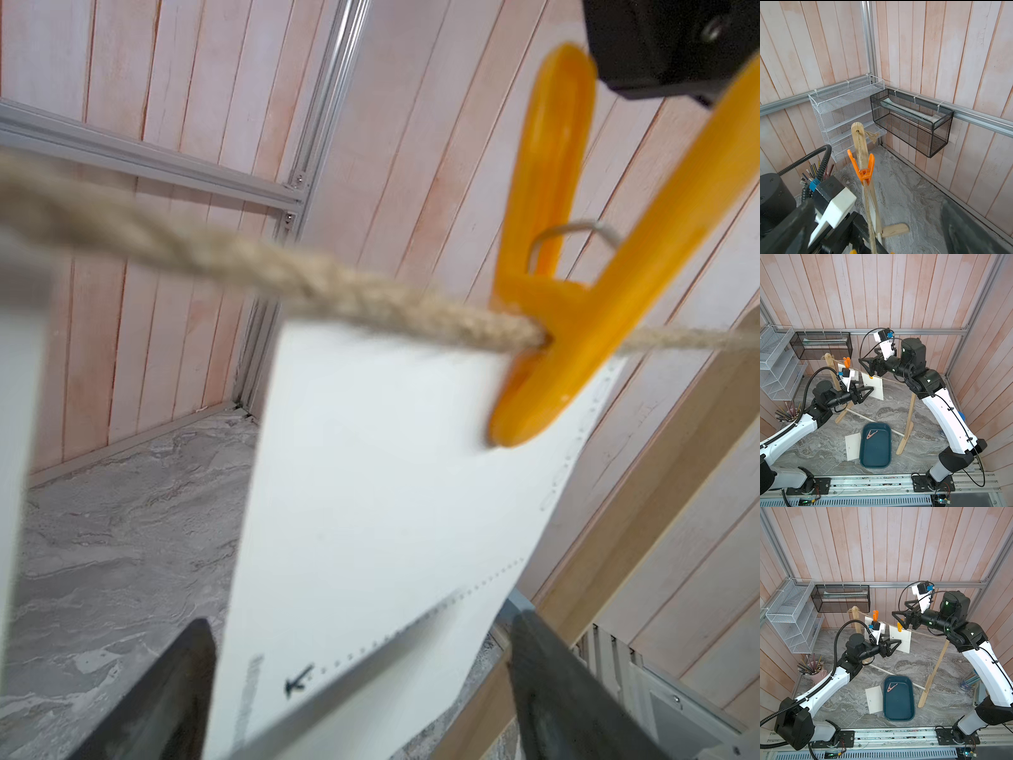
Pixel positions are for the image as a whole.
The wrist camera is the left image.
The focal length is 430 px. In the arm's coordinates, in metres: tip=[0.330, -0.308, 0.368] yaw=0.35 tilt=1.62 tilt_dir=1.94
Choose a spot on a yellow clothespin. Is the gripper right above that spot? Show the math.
Yellow clothespin: at (587, 296)
Spot straight below the gripper: (364, 629)
Gap right in the picture ≈ 0.009 m
Gap up in the picture ≈ -0.004 m
Picture right, in the arm's axes = (cos(yaw), sin(yaw)) = (cos(0.35), sin(0.35)) = (0.939, 0.343)
Picture up, in the arm's axes = (-sin(yaw), cos(yaw)) = (-0.343, 0.939)
Move = gap right × picture right + gap up × picture up = 0.009 × (0.939, 0.343) + (-0.004) × (-0.343, 0.939) = (0.010, -0.001) m
New position = tip + move = (0.330, -0.308) + (0.010, -0.001) = (0.340, -0.309) m
Length of the move = √(0.010² + (-0.001)²) = 0.010 m
Lined up (within 0.02 m)? 0.010 < 0.02, so yes
